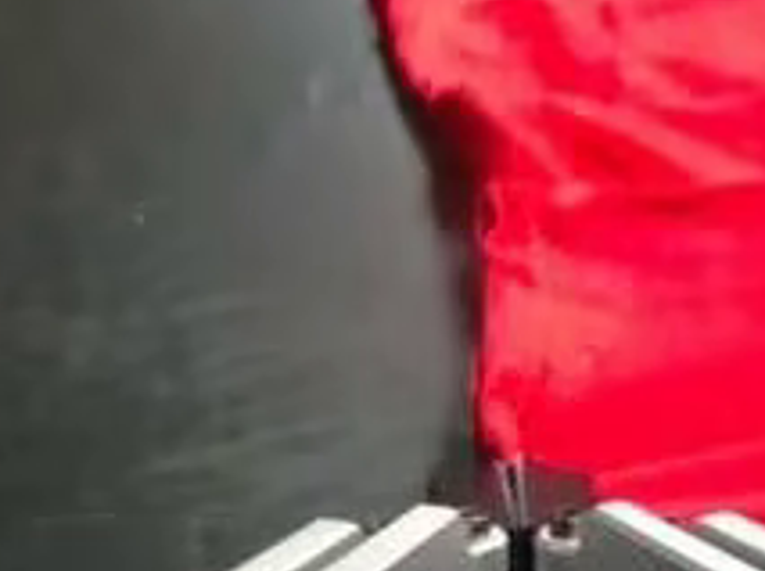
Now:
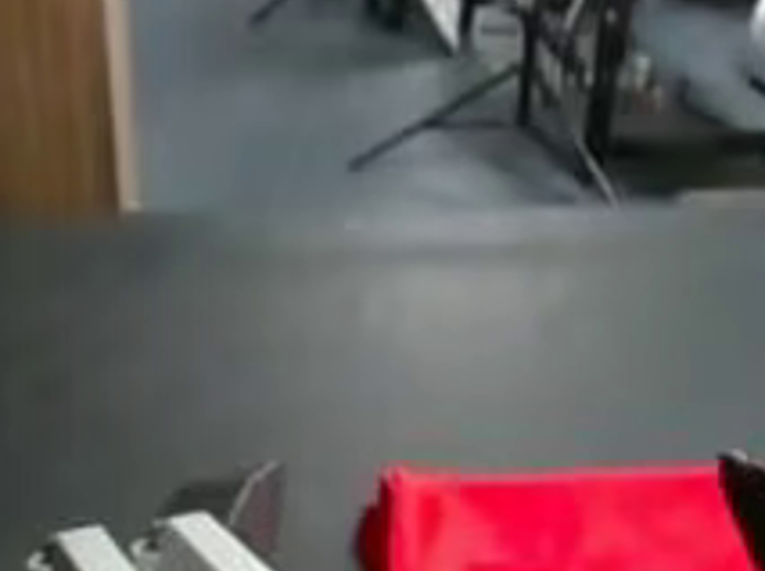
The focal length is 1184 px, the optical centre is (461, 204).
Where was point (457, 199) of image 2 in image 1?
hidden
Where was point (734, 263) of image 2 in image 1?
out of view
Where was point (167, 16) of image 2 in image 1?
out of view
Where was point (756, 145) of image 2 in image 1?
out of view
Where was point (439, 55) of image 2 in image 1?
out of view
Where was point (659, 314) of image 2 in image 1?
out of view
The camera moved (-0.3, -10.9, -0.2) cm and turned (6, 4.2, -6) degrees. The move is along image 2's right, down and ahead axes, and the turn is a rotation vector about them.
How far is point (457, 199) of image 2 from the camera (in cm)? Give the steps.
Match in image 1: hidden, so can't triangulate
Estimated depth ≈ 241.8 cm
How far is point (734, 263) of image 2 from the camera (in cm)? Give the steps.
Match in image 1: out of view, so can't triangulate
Estimated depth ≈ 58.6 cm
